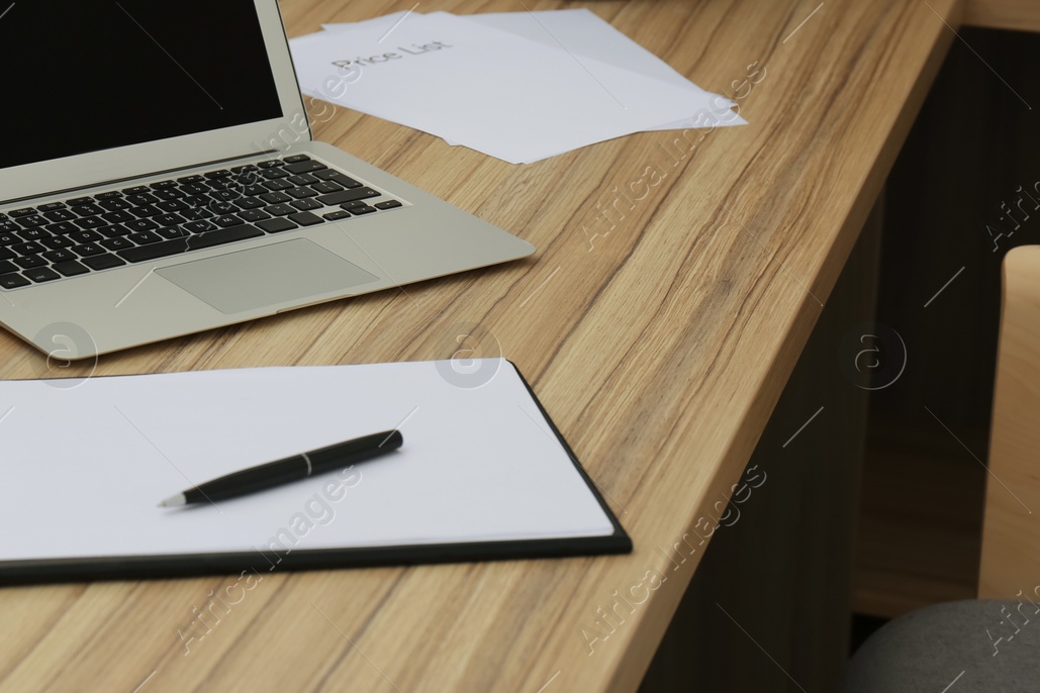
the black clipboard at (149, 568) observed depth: 1069 mm
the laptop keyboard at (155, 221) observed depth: 1389 mm
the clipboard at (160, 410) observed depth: 1182 mm
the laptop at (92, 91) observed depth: 1446 mm
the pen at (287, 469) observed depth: 1119 mm
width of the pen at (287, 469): 11 mm
